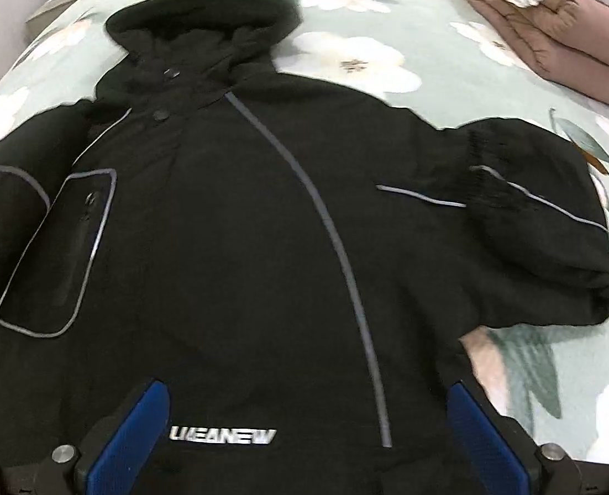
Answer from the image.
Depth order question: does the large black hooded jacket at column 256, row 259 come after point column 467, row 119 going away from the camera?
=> no
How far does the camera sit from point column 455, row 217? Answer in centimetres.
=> Somewhere near 27.0 centimetres.
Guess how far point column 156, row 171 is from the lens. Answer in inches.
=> Approximately 11.6 inches.
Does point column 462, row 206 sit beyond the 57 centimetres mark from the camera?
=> no
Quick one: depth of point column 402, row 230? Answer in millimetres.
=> About 266 millimetres from the camera.
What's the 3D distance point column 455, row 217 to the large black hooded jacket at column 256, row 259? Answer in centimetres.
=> ~16.9 centimetres
